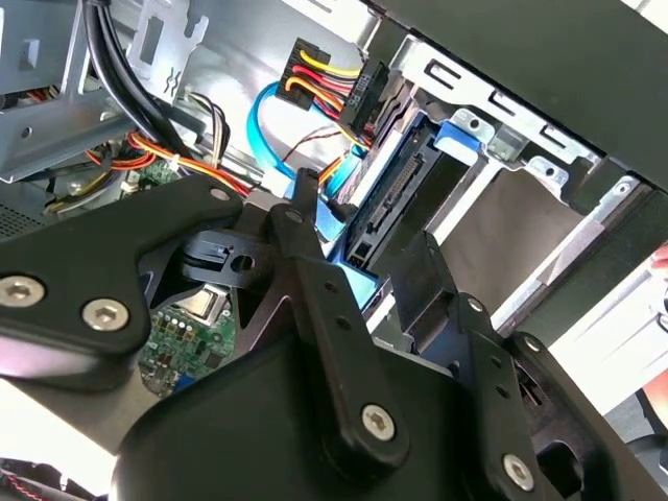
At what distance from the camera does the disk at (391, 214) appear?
17.8cm

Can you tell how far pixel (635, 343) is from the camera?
38.0cm

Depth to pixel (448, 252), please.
31.8cm

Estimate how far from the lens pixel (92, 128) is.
24.7cm

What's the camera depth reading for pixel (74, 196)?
32.4cm

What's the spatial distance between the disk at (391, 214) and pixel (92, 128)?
19.3cm

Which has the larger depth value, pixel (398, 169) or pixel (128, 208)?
pixel (398, 169)

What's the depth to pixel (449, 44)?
12.7cm

